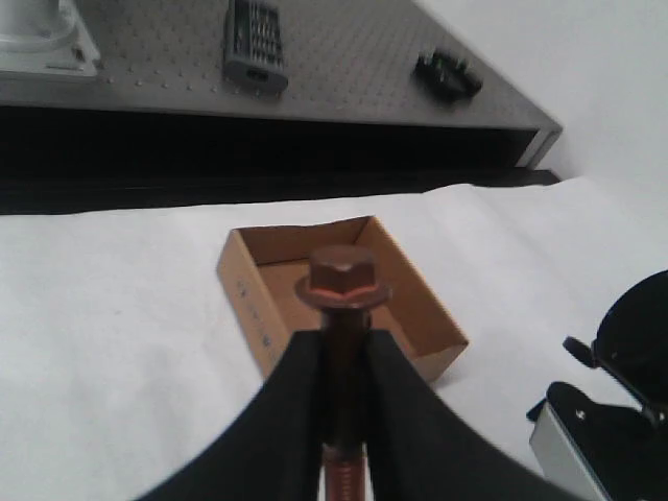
Prompt: Tell me how far into the scene the cardboard box at pixel column 252, row 310 sits, measured from the camera.
(A) 675 millimeters
(B) 1222 millimeters
(C) 206 millimeters
(D) 373 millimeters
Response: D

Prompt: what is distance of the surface at column 256, row 457 to the camera
(A) 285 millimeters
(B) 69 millimeters
(C) 140 millimeters
(D) 577 millimeters
Response: B

Prompt: Measure how far the brown bolt at pixel column 343, row 297 and the cardboard box at pixel column 252, row 310 are from each other.
(A) 131 millimeters
(B) 283 millimeters
Response: B

Prompt: Determine the additional camera distance of the surface at column 521, row 136 over the brown bolt at pixel column 343, row 297.
(A) 719 millimeters
(B) 411 millimeters
Response: A

Prompt: At what distance from the camera does the surface at column 559, row 362 appear?
(A) 233 millimeters
(B) 512 millimeters
Response: B

Prompt: how far away is the surface at column 382, row 420 from the camera in this shot
(A) 169 millimeters
(B) 83 millimeters
(C) 41 millimeters
Response: B

Prompt: What's the distance from my viewpoint to the surface at column 166, row 325?
(A) 371 millimeters
(B) 691 millimeters
Response: A

